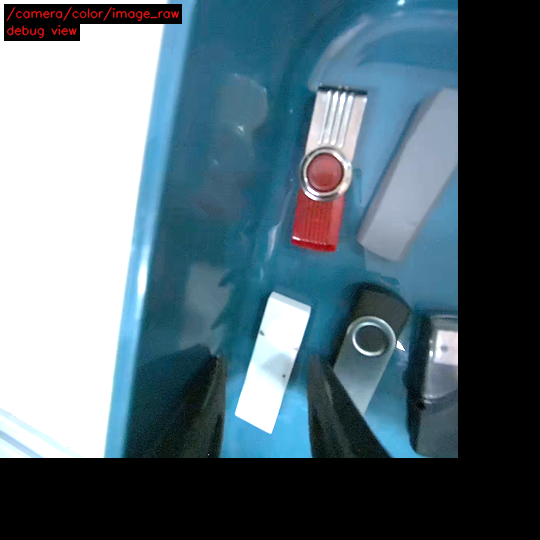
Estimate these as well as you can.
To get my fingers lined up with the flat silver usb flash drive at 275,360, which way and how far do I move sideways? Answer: Looks like 3 millimetres right.
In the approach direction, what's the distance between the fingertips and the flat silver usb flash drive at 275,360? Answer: Estimated 12 millimetres.
